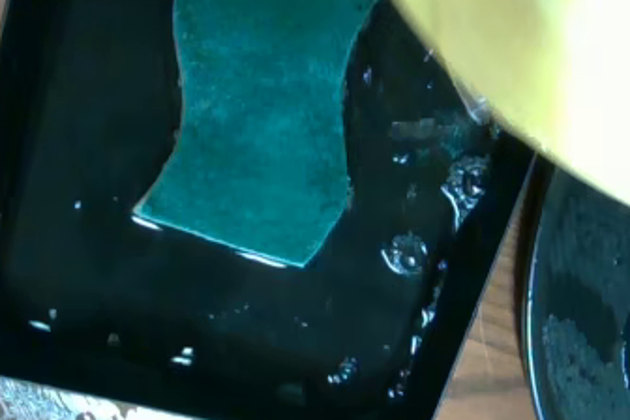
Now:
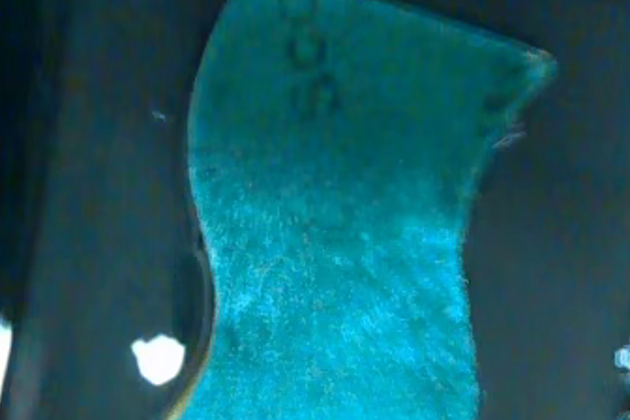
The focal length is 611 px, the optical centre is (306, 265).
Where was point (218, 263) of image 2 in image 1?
[187, 79]
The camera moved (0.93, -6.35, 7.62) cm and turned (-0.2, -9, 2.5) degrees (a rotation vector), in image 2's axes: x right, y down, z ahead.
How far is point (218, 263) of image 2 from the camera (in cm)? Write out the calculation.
Same point in image 1: (187, 79)
Lens distortion: small
With the camera's turn undone = (187, 79) rotated by (0.2, 9, -2.5) degrees = (276, 83)
Shift in y = 83 − 263 = -180 px
Pixels from centre = 83 − 265 = -182 px
Depth = (focal length × move down − pixels from centre × move ahead) ÷ shift = (611 × (-6.35) − (-182) × 7.62) ÷ (-180) = (-3879.85 − (-1386.84)) ÷ (-180) = -2493.01 ÷ (-180) = 13.9 cm
